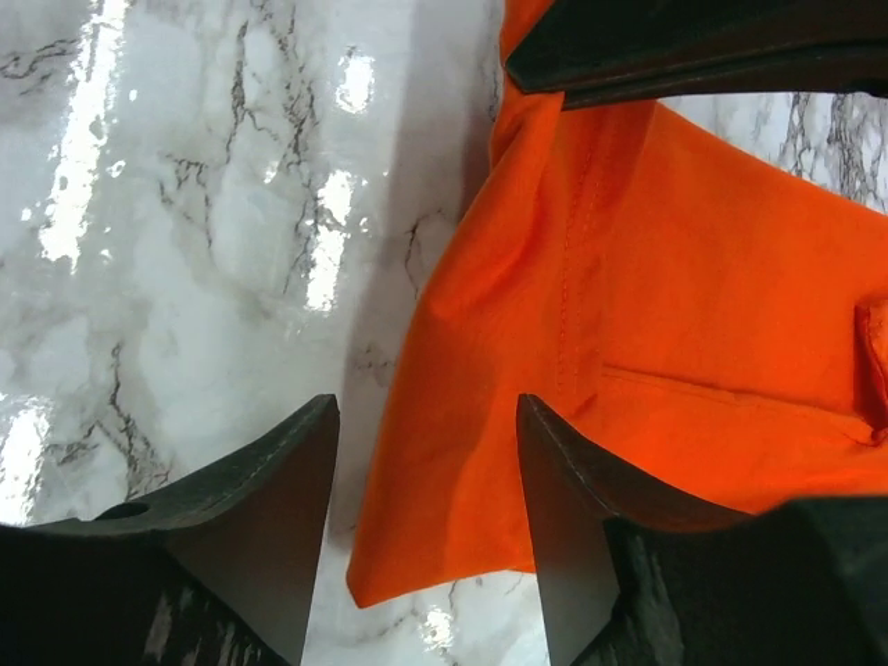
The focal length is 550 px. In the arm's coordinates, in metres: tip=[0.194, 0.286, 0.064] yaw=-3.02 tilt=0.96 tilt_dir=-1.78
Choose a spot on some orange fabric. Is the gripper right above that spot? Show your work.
Orange fabric: at (640, 276)
Spot straight below the gripper: (408, 403)
Error right in the picture ~ 0.120 m
Error up in the picture ~ 0.046 m
Picture right, in the arm's axes = (cos(yaw), sin(yaw)) = (cos(-3.02), sin(-3.02)) = (-0.993, -0.121)
Picture up, in the arm's axes = (-sin(yaw), cos(yaw)) = (0.121, -0.993)
Move = error right * picture right + error up * picture up = 0.120 * (-0.993, -0.121) + 0.046 * (0.121, -0.993) = (-0.114, -0.060) m
New position = tip + move = (0.194, 0.286) + (-0.114, -0.060) = (0.080, 0.226) m
Length of the move = sqrt((-0.114)**2 + (-0.060)**2) = 0.129 m
Lined up (within 0.02 m)? 0.129 >= 0.02, so no
